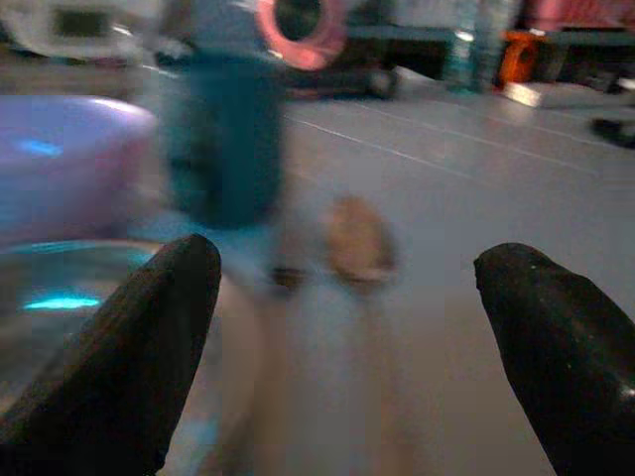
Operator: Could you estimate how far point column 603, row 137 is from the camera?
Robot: ~43.2 centimeters
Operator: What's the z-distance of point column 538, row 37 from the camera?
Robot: ~58.7 centimeters
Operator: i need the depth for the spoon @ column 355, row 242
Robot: ~20.4 centimeters
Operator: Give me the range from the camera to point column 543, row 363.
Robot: ~6.9 centimeters
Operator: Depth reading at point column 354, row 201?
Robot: ~23.4 centimeters
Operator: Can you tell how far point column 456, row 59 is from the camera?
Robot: ~58.8 centimeters
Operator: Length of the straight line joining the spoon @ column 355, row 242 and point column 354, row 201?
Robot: ~3.8 centimeters
